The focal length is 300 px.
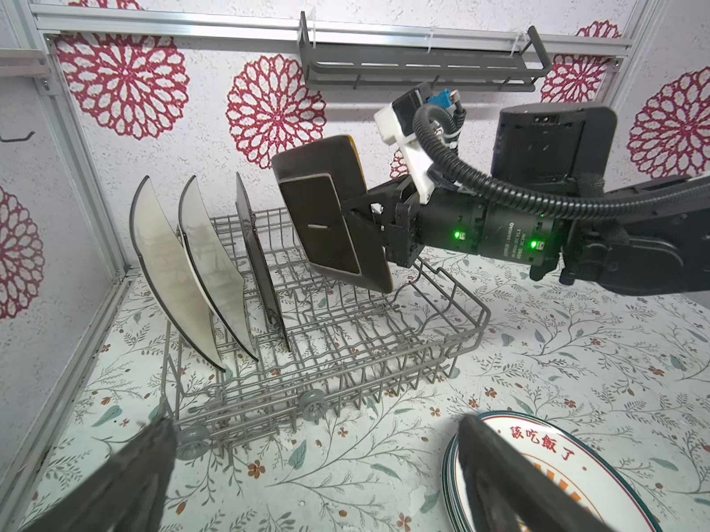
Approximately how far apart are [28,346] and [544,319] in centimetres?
84.4

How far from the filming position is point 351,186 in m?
0.34

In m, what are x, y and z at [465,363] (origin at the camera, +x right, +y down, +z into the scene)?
(0.168, 0.143, 0.490)

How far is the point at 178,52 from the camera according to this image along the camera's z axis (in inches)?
19.56

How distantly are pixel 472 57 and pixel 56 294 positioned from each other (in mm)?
878

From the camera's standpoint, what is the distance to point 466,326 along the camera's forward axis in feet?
1.82

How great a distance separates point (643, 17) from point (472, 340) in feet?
2.62

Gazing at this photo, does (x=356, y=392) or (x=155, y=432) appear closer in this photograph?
(x=155, y=432)

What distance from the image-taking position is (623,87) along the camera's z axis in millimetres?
800

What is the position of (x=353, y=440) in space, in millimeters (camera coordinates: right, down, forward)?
(-5, 202, 373)

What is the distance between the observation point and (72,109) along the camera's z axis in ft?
1.56

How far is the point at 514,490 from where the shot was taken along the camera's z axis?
0.237ft

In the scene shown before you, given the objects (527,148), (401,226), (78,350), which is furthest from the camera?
(78,350)

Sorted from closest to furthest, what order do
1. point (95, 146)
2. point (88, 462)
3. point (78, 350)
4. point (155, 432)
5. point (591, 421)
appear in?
1. point (155, 432)
2. point (88, 462)
3. point (591, 421)
4. point (78, 350)
5. point (95, 146)

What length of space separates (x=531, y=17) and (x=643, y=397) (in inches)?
27.79

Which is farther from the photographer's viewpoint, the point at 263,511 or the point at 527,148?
the point at 263,511

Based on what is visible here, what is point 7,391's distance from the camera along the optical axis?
0.34 meters

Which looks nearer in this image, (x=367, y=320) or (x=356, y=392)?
(x=356, y=392)

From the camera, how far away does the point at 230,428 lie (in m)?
0.35

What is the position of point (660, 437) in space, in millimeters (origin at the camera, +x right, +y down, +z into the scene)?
(383, 203, 430)

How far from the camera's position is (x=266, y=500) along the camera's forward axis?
0.31 m

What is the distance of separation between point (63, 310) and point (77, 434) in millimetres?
238

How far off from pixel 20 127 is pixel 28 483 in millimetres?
467
